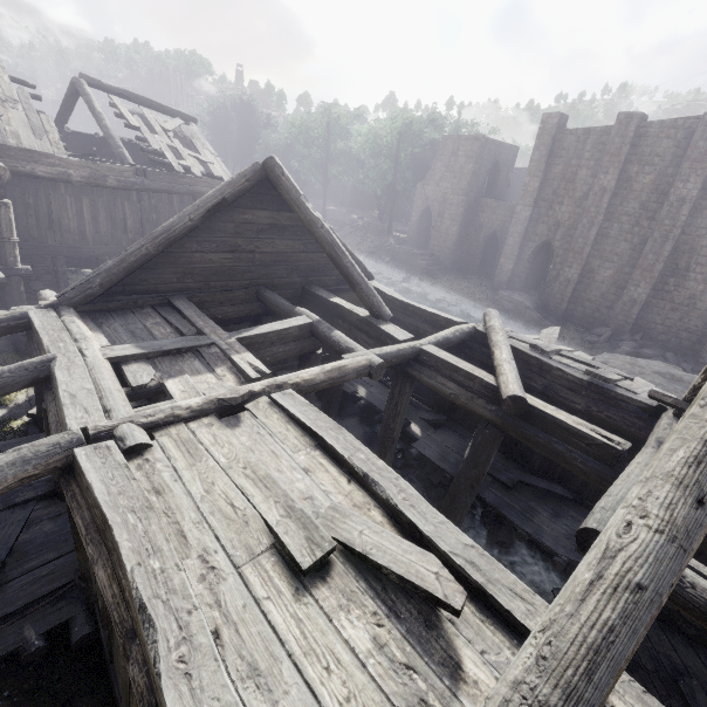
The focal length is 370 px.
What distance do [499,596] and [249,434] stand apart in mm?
3350

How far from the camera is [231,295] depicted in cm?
971

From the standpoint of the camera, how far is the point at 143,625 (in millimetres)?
2806

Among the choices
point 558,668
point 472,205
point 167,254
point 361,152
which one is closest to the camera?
point 558,668

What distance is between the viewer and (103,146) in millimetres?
19727

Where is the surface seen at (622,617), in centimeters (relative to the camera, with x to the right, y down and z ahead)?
(158, 155, 217)

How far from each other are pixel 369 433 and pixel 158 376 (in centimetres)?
833

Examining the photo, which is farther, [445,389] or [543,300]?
[543,300]

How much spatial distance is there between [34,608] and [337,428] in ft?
15.2

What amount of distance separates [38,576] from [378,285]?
1075cm

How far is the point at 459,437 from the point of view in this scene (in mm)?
10785

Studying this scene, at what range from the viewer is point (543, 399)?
9234mm

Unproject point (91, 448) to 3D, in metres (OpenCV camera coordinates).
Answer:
(-2.91, 1.06, 4.13)

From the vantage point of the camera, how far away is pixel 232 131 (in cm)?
5245

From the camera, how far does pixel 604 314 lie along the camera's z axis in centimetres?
2577

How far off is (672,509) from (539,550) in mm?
9423

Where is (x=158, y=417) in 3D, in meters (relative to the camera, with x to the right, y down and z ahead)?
(-2.52, 0.83, 4.81)

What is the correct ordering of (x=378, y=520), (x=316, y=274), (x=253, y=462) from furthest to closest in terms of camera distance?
(x=316, y=274) → (x=253, y=462) → (x=378, y=520)

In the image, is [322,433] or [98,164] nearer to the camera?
[322,433]

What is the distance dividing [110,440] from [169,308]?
4.85 metres

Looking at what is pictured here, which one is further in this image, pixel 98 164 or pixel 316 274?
pixel 98 164

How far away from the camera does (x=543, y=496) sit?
29.9 ft

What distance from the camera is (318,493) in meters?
4.27
